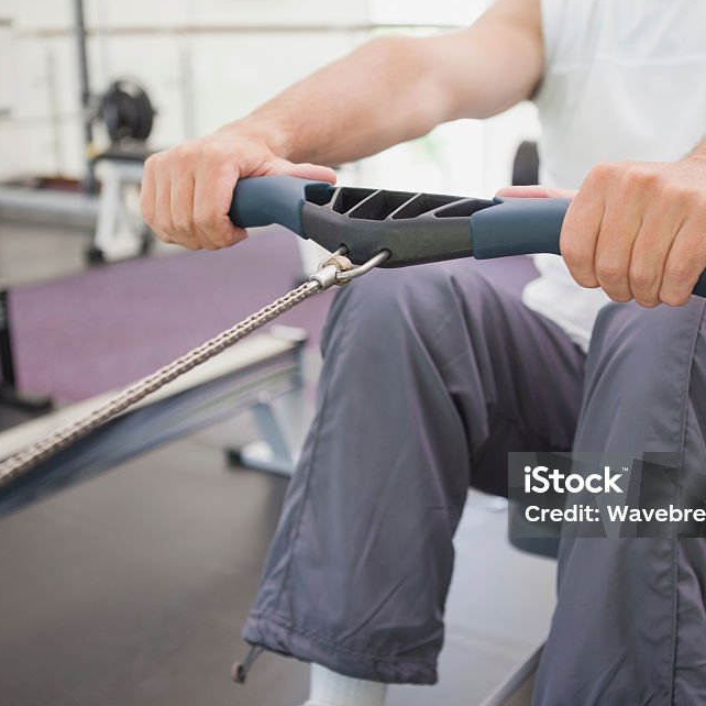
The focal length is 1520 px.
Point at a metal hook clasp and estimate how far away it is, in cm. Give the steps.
Position in the image: (344, 268)
Edges: (308, 278), (389, 255)
Apparent size = √((389 − 308)² + (278 − 255)²) = 84 px
True size ≈ 5.2 cm
Depth = focal length × true size ÷ apparent size = 1520 × 5.2 ÷ 84 = 94.1 cm
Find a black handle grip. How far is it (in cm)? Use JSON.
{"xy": [548, 228], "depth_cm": 94.7}
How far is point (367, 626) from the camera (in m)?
1.09
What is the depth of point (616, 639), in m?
1.04
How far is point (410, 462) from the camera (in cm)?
111.5
